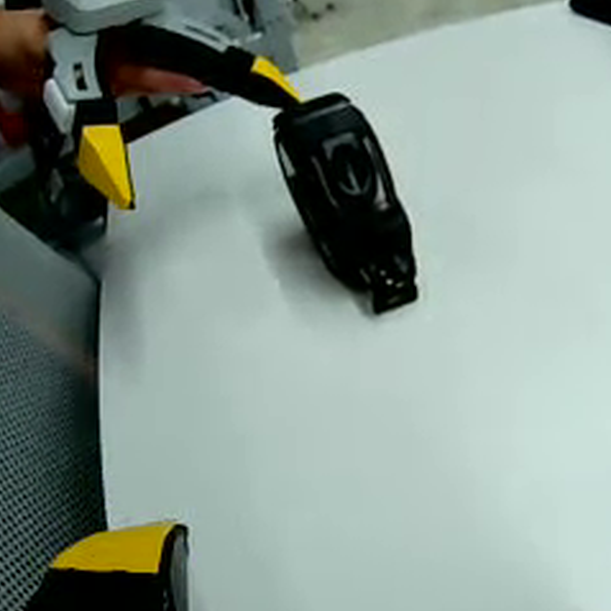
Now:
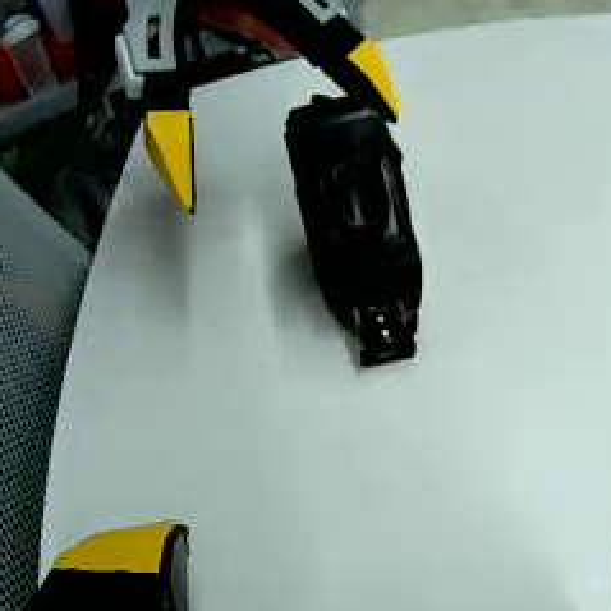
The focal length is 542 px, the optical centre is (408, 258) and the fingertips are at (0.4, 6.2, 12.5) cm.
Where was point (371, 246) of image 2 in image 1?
[365, 212]
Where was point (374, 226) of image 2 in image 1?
[366, 193]
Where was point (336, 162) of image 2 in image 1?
[326, 144]
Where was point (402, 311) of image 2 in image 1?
[400, 263]
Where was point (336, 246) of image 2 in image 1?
[335, 216]
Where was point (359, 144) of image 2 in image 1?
[342, 129]
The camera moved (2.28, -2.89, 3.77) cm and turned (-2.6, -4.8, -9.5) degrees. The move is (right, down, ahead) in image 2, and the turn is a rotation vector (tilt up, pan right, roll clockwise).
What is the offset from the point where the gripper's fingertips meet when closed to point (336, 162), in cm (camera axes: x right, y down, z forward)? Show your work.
In image 1: (326, 144)
Lens distortion: small
With the camera's turn undone = (326, 144) rotated by (2.6, 4.8, 9.5) degrees = (393, 111)
Disparity in x = 393 − 336 = 57 px
Pixels from centre = 393 − 408 = -15 px
Depth = (focal length × move right − pixels from centre × move ahead) ÷ disparity = (542 × 2.28 − (-15) × 3.77) ÷ 57 = (1235.76 − (-56.55)) ÷ 57 = 1292.31 ÷ 57 = 22.7 cm
Right of the camera = (x − centre x) × depth ÷ focal length = (336 − 408) × 22.7 ÷ 542 = -3.0 cm
Down from the camera = (y − centre y) × depth ÷ focal length = (162 − 258) × 22.7 ÷ 542 = -4.0 cm
Offset = (right, down, depth) − fingertips = (-3.0, -4.0, 22.7) − (0.4, 6.2, 12.5) = (-3.4, -10.2, 10.2) cm
Between the fingers? no
